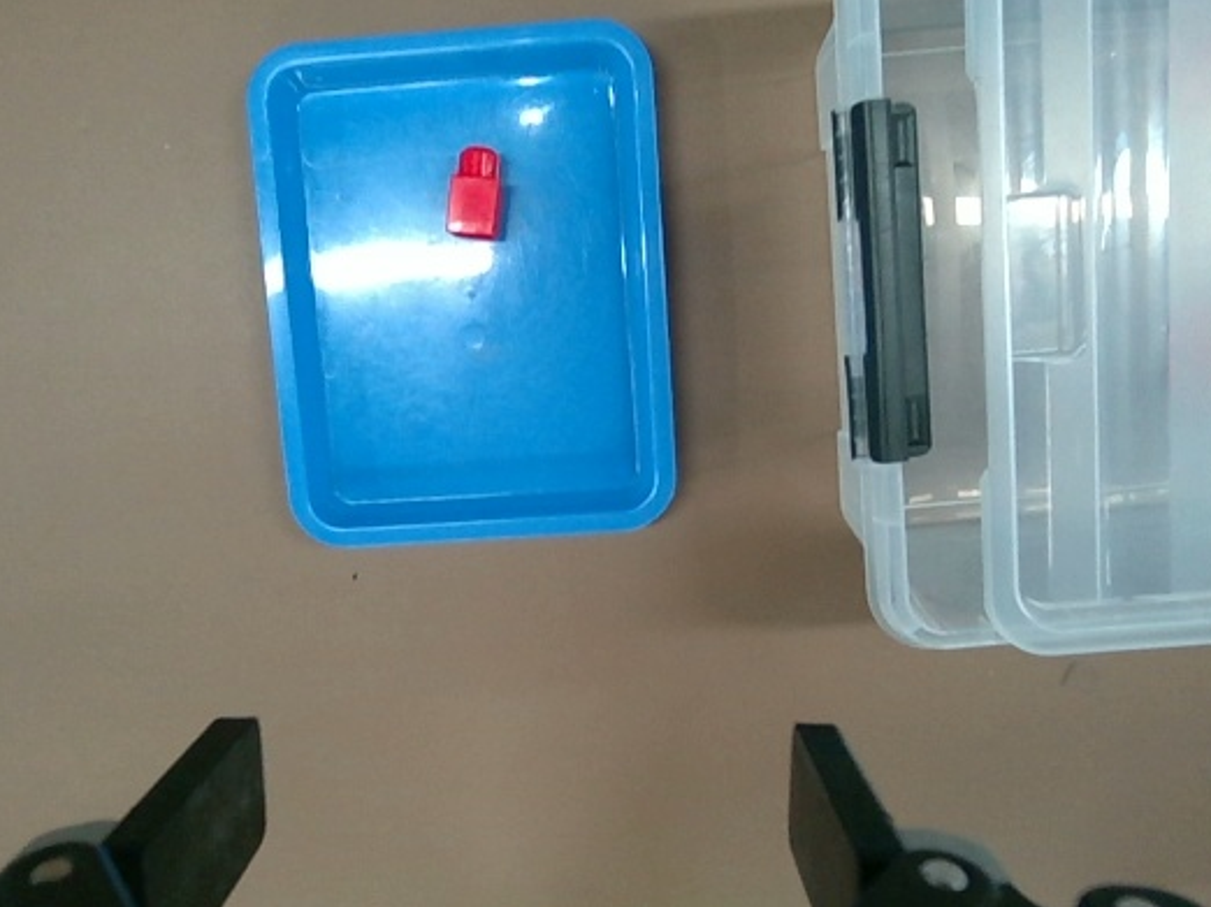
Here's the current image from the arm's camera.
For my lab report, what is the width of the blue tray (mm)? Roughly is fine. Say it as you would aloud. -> two hundred sixty-three millimetres
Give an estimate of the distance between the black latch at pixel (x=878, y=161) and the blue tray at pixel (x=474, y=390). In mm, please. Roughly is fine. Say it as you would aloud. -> three hundred ten millimetres
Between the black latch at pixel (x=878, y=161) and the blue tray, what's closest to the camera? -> the black latch
